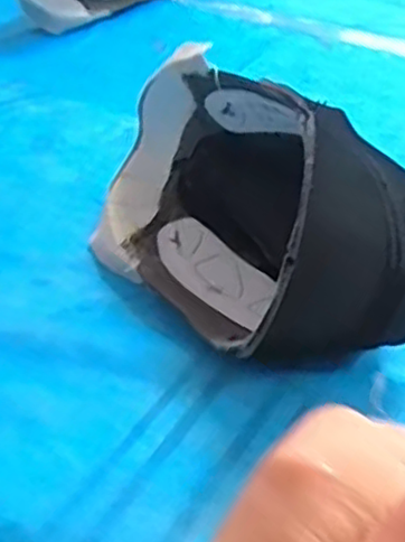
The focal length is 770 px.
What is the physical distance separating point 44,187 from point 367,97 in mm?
333

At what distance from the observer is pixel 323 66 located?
823 millimetres

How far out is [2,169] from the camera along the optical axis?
670mm

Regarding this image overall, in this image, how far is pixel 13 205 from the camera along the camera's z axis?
0.625 metres

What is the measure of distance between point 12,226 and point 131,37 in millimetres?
366

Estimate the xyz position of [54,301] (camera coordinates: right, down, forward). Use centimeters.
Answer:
(-10.0, 2.1, 52.5)

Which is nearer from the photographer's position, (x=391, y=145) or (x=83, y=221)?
(x=83, y=221)

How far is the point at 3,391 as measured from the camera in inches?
18.21

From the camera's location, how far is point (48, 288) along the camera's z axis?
0.535 m

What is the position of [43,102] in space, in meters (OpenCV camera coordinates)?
(-0.159, -0.168, 0.778)

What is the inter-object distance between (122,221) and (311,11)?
21.58 inches

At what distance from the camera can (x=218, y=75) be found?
0.485m

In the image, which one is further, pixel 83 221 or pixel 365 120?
pixel 365 120

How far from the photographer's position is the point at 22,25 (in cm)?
91.6

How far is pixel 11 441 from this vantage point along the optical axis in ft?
1.427

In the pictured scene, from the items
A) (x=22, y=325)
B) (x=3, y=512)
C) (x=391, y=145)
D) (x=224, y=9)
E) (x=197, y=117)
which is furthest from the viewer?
(x=224, y=9)

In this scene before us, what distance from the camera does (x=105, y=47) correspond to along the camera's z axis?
2.817ft

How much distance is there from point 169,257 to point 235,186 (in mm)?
72

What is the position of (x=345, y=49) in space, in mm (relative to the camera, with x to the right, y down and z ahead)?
(164, -254, 873)

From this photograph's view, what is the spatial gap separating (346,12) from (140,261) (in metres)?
0.583

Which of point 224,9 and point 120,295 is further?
point 224,9

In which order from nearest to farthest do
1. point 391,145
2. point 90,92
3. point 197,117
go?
1. point 197,117
2. point 391,145
3. point 90,92

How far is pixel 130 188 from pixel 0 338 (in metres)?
0.162
